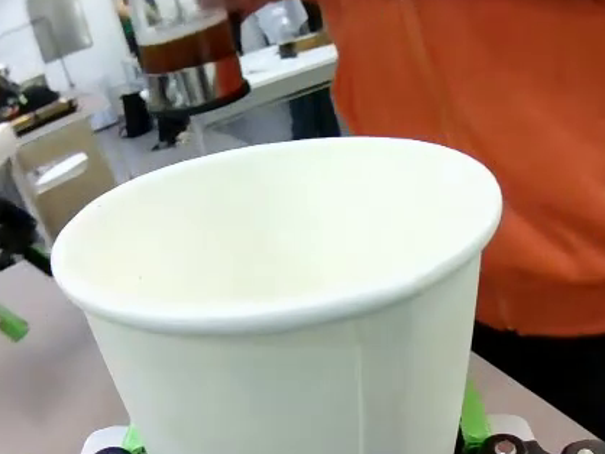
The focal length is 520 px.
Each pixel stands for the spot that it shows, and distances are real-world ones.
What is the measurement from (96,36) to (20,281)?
5777mm

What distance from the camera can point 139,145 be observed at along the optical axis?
180.82 inches

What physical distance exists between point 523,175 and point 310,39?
1.75m

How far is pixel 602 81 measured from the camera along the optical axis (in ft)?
0.91

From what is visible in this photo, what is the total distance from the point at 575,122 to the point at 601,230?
7.0 cm

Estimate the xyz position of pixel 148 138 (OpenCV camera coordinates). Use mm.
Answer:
(-1432, -838, 4728)

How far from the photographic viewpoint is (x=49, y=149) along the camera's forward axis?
0.50 meters

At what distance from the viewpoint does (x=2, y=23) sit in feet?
16.52

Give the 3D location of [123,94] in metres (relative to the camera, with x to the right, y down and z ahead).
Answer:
(-1.856, -1.397, 5.176)

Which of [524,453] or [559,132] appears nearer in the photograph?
[524,453]

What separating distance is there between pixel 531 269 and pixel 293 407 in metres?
0.31

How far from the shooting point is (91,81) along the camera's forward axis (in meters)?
5.73

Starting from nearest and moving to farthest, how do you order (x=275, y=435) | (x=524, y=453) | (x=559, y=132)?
(x=275, y=435), (x=524, y=453), (x=559, y=132)

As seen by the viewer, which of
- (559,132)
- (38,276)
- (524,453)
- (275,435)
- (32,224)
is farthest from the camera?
(38,276)

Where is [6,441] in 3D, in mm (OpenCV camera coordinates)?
(-287, 209, 425)

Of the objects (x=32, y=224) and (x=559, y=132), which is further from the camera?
(x=32, y=224)

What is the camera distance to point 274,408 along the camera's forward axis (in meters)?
0.07

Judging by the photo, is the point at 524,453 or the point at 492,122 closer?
the point at 524,453

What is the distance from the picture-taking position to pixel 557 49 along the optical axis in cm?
28.4

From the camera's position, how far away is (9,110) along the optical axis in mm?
2029

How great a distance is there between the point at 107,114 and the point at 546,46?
5.77 metres

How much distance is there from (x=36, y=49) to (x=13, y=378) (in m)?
5.97

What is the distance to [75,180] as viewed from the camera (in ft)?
1.70
